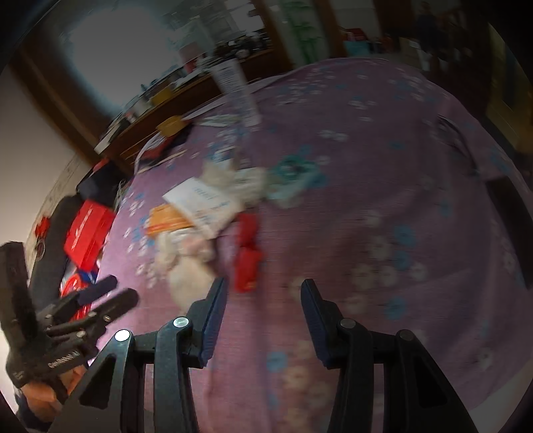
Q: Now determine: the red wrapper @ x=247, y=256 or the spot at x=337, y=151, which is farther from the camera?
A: The spot at x=337, y=151
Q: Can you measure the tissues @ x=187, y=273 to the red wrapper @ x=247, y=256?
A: 6.8 centimeters
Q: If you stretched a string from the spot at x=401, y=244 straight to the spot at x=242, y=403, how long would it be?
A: 23.9 centimeters
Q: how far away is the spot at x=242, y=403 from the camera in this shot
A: 15.6 centimeters
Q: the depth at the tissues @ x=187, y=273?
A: 20.4 centimeters
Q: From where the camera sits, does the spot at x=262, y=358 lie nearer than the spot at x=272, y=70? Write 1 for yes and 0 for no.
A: 1
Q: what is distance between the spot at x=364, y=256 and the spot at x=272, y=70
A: 83.6 centimeters
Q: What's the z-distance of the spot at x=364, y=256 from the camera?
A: 19.5 centimeters
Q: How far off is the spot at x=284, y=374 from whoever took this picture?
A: 16.0 centimeters
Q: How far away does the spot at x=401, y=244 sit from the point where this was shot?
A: 18.2 centimeters
